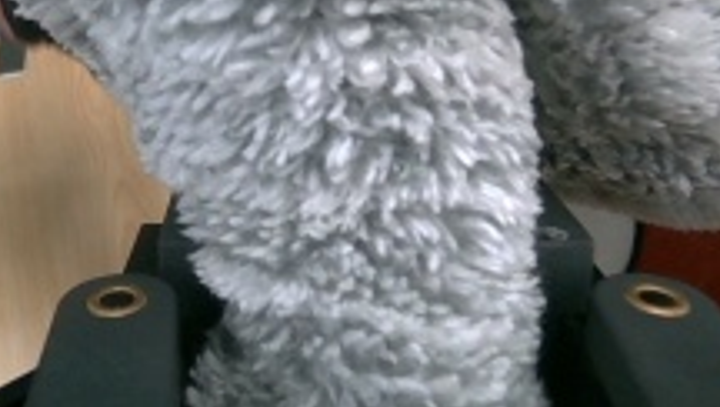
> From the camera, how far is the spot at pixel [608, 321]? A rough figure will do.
7cm
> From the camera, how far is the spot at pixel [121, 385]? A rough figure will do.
6cm
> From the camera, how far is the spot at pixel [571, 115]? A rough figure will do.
8cm
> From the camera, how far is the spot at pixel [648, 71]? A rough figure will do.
8cm
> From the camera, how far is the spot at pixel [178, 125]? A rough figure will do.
7cm
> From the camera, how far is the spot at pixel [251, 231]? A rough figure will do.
7cm
